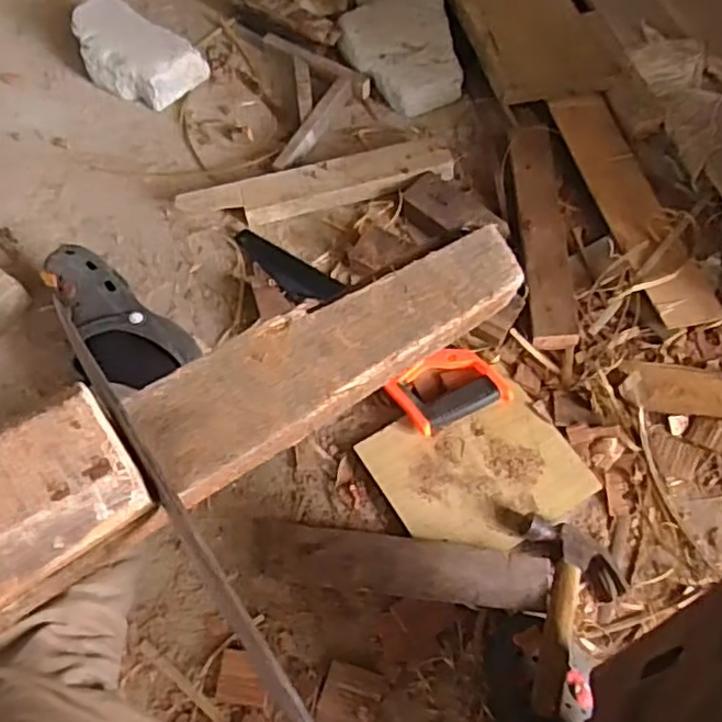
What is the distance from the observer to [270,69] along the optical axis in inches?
44.64

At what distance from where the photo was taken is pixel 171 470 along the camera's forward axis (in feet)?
1.03

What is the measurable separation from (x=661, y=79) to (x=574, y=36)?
15.3 cm

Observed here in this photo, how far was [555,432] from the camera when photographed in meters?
0.83

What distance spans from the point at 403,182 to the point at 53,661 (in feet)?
2.43

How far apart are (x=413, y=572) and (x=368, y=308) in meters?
0.46

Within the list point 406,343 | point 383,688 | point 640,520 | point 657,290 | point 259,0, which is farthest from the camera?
point 259,0

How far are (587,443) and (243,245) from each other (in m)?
0.53

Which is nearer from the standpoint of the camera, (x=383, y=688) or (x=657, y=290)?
(x=383, y=688)

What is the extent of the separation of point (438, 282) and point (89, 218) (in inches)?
31.05

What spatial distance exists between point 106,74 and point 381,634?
92.8 cm

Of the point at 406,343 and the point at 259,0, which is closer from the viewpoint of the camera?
the point at 406,343

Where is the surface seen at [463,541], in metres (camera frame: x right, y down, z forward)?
(0.120, 0.211, 0.779)

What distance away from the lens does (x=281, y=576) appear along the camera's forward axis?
29.74 inches

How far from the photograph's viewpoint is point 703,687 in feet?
1.43

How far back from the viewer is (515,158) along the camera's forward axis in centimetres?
100.0

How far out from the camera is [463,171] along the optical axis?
1.04 m

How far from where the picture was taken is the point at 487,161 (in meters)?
1.04

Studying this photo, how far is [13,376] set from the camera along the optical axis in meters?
0.89

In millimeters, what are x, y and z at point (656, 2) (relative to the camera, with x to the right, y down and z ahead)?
(480, -579, 1123)

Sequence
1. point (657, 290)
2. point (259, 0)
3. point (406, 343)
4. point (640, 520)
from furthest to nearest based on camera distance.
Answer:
point (259, 0) > point (657, 290) > point (640, 520) > point (406, 343)

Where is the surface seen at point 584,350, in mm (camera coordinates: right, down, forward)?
(292, -12, 883)

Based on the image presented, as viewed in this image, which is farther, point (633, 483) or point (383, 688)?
point (633, 483)
